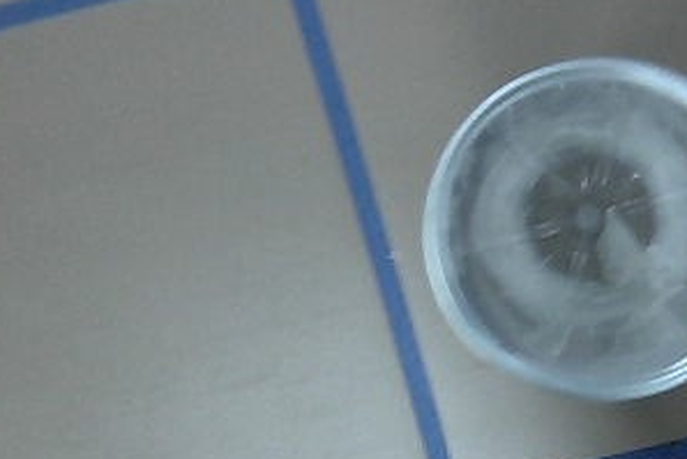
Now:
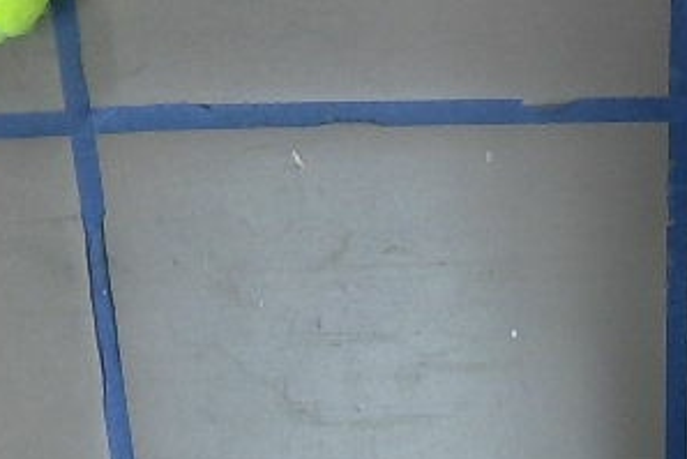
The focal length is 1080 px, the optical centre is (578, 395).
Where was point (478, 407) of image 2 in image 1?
out of view
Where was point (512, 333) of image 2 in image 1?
out of view
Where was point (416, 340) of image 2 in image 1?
out of view
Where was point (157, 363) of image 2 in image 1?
out of view
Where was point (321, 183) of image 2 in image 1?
out of view
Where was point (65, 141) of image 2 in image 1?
out of view
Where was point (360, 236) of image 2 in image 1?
out of view
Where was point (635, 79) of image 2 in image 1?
out of view
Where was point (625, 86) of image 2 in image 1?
out of view
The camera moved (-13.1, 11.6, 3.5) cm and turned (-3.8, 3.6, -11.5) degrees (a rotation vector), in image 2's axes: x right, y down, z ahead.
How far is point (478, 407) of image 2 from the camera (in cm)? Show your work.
Match in image 1: out of view, so can't triangulate
Depth by eye ≈ 46.2 cm
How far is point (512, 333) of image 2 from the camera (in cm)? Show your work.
Match in image 1: out of view, so can't triangulate
Depth by eye ≈ 45.4 cm
